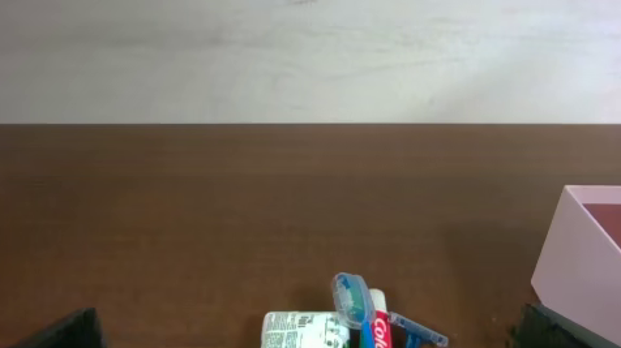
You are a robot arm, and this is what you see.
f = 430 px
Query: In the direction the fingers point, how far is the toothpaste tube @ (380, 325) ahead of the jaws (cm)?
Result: Approximately 13.6 centimetres.
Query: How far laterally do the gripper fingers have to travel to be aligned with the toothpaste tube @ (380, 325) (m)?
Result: My estimate is 0.044 metres right.
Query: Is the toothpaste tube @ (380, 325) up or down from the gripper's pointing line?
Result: It's down in the gripper's frame.
